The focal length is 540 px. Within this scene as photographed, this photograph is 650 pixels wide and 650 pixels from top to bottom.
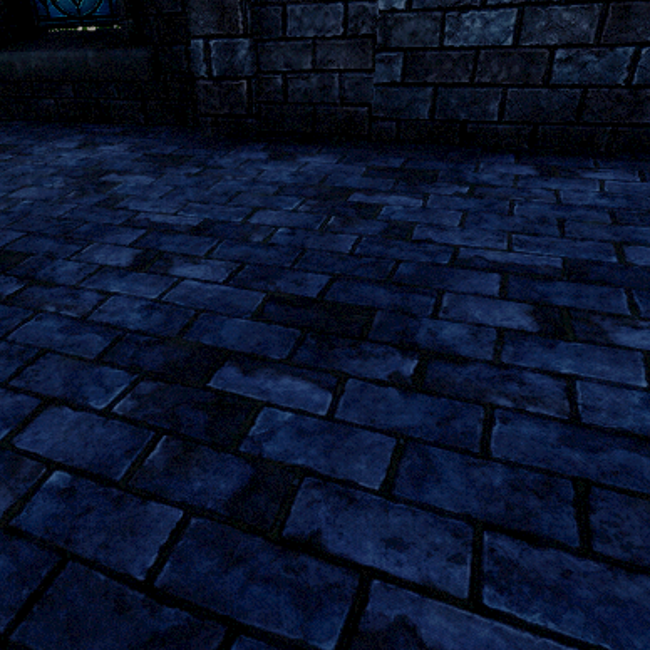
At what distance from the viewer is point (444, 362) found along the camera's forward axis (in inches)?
62.9

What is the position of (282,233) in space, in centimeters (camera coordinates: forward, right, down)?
(235, -20, -40)

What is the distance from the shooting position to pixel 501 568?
3.49ft

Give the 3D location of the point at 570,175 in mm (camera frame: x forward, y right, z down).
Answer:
(2936, 1201, -752)

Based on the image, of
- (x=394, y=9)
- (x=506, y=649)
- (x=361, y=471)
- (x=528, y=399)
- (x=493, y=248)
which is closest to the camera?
(x=506, y=649)

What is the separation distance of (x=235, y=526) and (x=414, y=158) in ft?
8.64

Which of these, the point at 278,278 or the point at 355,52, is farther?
the point at 355,52

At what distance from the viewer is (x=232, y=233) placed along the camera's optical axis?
236 centimetres

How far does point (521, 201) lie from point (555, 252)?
20.7 inches

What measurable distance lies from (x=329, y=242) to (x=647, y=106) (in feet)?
6.53

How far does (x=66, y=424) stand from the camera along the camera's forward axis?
1.33m

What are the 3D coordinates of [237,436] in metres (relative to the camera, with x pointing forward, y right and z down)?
(1.32, -0.23, 0.28)

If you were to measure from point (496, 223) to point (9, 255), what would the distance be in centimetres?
211

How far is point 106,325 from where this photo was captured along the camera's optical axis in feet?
5.65

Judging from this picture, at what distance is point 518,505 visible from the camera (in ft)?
3.90

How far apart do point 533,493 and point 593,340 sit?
66 centimetres

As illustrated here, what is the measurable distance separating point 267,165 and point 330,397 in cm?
212

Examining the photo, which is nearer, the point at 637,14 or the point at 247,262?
the point at 247,262

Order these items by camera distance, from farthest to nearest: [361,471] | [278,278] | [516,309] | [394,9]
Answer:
[394,9], [278,278], [516,309], [361,471]

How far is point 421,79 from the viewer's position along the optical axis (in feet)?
10.8

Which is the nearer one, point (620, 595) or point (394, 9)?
point (620, 595)

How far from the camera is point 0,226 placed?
2.44 m

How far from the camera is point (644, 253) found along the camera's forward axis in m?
2.18
